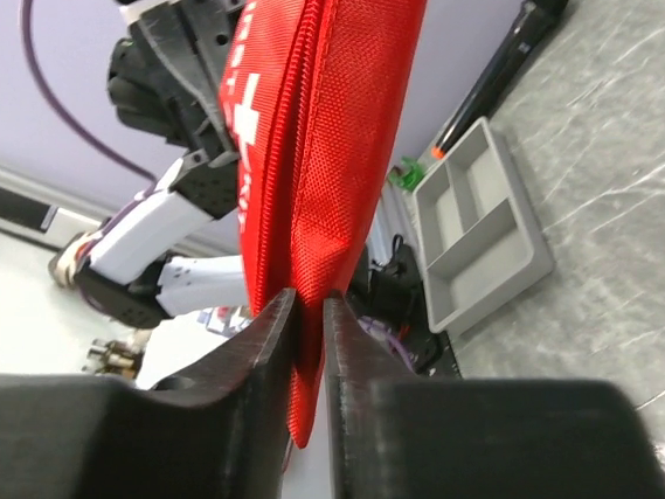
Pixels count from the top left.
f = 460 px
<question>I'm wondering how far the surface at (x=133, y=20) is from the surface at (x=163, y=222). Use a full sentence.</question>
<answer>The distance separating the surface at (x=163, y=222) and the surface at (x=133, y=20) is roughly 22.3 centimetres.</answer>
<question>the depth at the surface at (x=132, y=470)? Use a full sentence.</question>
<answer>In this image, the depth of the surface at (x=132, y=470) is roughly 3.7 centimetres.</answer>
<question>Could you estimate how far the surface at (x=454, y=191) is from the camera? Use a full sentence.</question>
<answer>From where the picture was taken, the surface at (x=454, y=191) is about 57.0 centimetres away.</answer>
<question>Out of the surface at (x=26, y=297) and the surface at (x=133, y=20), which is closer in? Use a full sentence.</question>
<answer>Comparing the surface at (x=26, y=297) and the surface at (x=133, y=20), the smaller distance from the camera belongs to the surface at (x=133, y=20).</answer>
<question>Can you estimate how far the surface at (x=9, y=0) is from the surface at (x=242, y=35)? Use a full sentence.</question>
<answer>The estimated distance from the surface at (x=9, y=0) to the surface at (x=242, y=35) is 67.4 centimetres.</answer>
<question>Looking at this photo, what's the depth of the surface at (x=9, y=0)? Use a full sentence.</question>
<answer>The surface at (x=9, y=0) lies at roughly 62.5 centimetres from the camera.</answer>
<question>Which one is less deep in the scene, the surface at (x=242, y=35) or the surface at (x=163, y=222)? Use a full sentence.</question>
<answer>Comparing how far the surface at (x=242, y=35) and the surface at (x=163, y=222) are from the camera, the nearer is the surface at (x=242, y=35).</answer>
